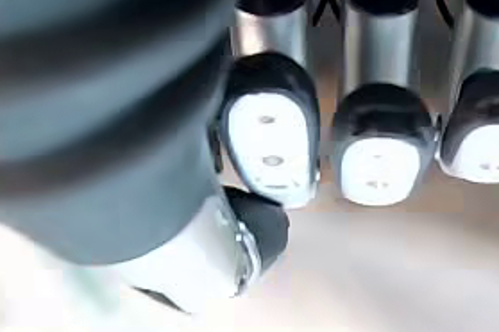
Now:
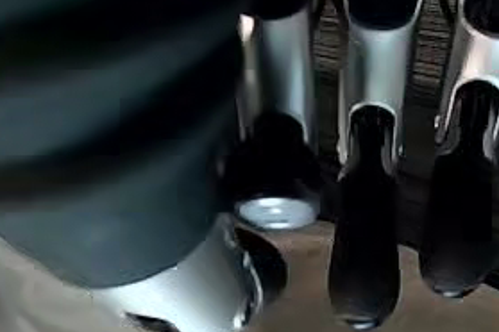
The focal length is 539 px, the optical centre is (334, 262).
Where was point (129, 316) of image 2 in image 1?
on the gripper
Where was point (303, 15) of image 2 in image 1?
on the gripper
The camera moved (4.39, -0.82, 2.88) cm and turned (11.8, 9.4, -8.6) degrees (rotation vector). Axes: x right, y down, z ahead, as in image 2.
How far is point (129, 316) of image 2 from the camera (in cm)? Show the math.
In image 1: it moves with the camera, so can't triangulate
Depth by eye ≈ 9.0 cm
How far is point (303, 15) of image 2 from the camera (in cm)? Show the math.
In image 1: it moves with the camera, so can't triangulate
Depth by eye ≈ 10.3 cm
